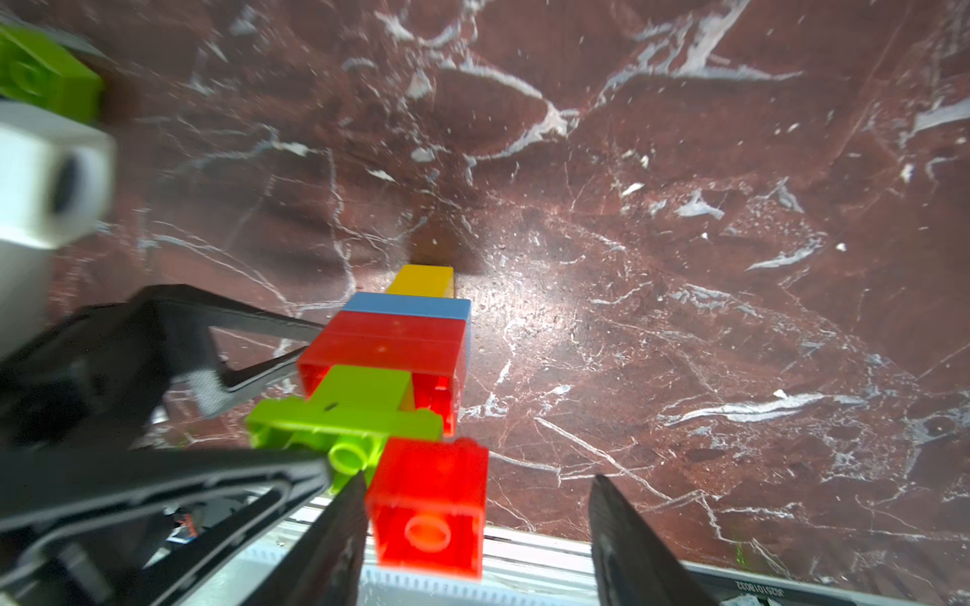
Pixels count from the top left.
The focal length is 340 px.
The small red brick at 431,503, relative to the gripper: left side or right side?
Left
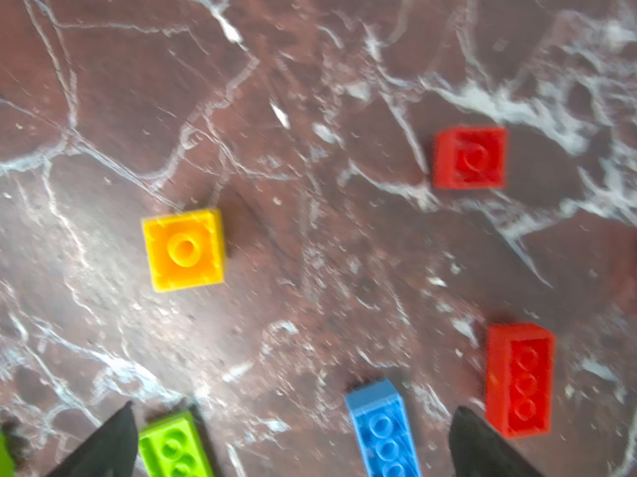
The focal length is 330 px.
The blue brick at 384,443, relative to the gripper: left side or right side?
Right
